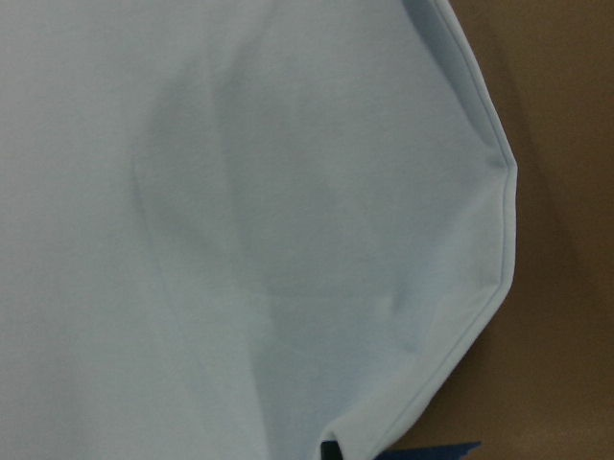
Q: What is the distance between the camera and point (x=260, y=114)?
A: Roughly 234 millimeters.
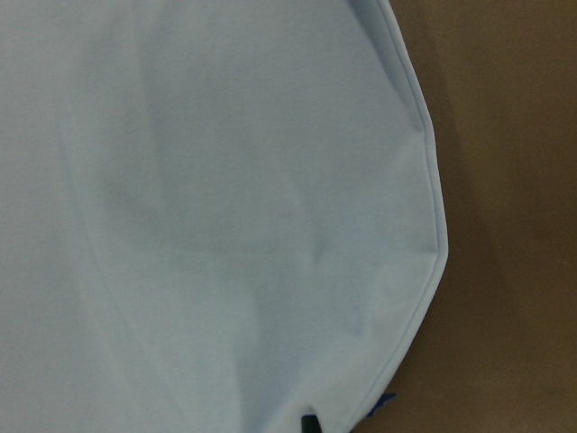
Q: What is the distance between the camera and point (x=182, y=337)?
A: Roughly 218 millimeters.
